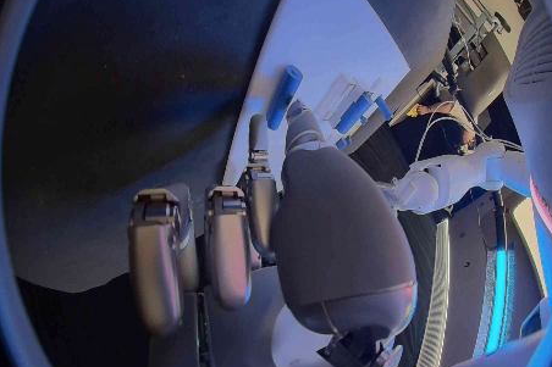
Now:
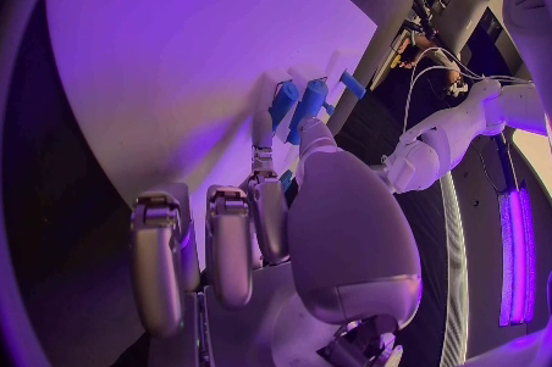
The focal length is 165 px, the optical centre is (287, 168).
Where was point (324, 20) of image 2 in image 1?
[380, 54]
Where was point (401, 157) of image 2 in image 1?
[407, 179]
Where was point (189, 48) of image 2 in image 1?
[326, 38]
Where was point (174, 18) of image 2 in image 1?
[329, 20]
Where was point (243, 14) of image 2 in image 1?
[350, 35]
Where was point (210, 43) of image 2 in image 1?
[333, 42]
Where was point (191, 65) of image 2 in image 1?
[321, 47]
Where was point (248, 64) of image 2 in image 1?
[339, 63]
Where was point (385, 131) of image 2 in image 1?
[394, 168]
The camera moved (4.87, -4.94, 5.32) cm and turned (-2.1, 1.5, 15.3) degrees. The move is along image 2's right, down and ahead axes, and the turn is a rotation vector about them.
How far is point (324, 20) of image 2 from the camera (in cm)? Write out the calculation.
In image 1: (380, 54)
Lens distortion: too large to triangulate
Estimated depth ≈ 12.2 cm
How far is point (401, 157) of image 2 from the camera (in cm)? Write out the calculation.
In image 1: (407, 179)
Lens distortion: too large to triangulate
Estimated depth ≈ 28.5 cm
